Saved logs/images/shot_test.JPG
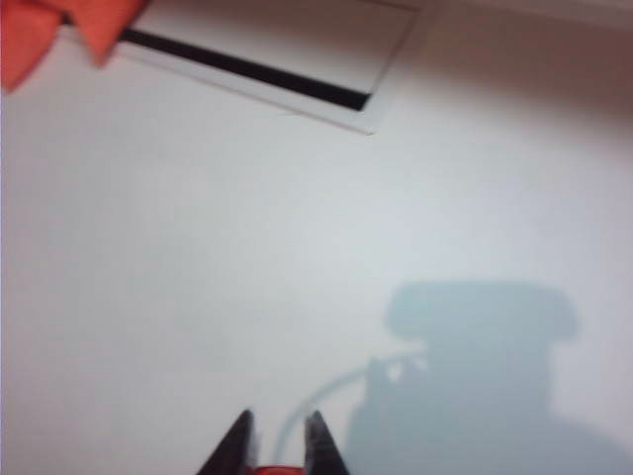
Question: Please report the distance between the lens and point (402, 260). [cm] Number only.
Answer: 24.4

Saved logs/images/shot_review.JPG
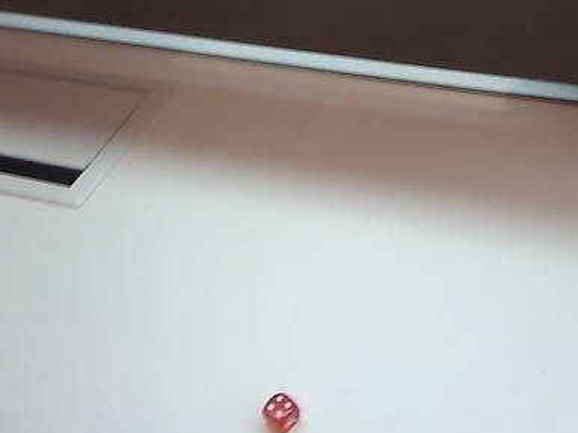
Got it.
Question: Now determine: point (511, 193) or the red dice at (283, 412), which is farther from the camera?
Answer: point (511, 193)

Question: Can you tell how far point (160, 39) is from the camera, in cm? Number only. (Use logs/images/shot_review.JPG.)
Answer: 52.3

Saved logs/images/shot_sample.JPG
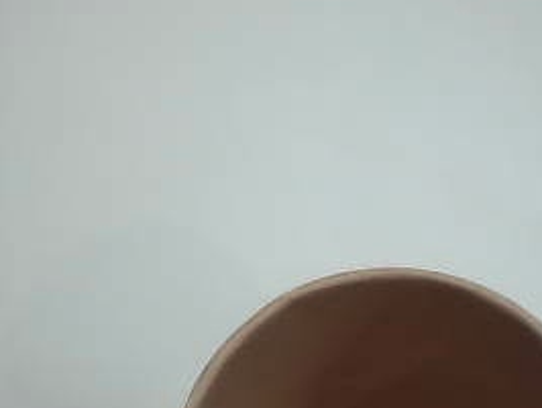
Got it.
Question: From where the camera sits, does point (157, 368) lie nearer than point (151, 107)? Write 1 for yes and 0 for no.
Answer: 1

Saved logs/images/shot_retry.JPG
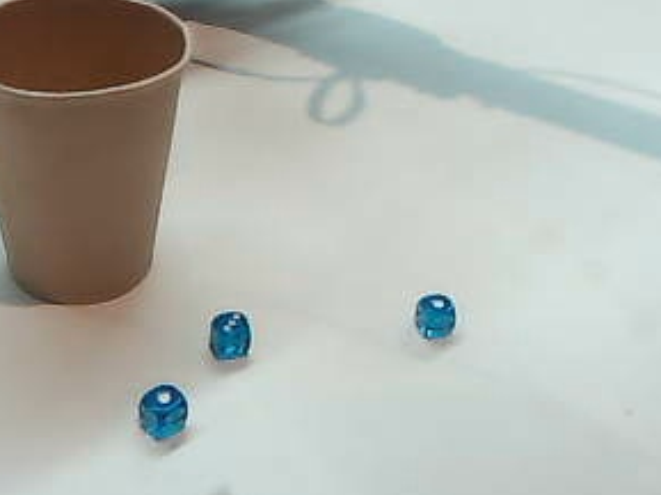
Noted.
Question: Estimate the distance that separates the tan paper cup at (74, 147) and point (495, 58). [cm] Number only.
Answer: 30.9

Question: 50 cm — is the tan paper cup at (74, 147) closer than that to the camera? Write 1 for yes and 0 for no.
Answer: 1

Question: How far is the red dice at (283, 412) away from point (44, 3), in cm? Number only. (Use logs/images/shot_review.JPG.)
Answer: 36.4

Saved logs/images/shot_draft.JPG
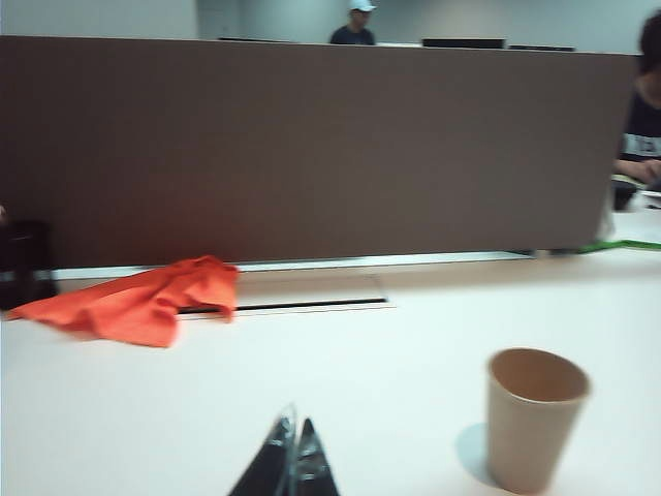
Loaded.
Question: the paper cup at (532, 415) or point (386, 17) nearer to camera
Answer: paper cup at (532, 415)

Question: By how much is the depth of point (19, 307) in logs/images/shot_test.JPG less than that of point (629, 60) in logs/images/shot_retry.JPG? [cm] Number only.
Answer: 30.1

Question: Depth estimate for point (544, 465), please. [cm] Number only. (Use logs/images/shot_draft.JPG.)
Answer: 34.6

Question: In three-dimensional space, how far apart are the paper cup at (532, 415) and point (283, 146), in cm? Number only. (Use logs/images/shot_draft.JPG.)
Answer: 50.0

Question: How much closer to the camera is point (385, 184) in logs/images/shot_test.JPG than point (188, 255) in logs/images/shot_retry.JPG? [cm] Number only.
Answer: 14.1

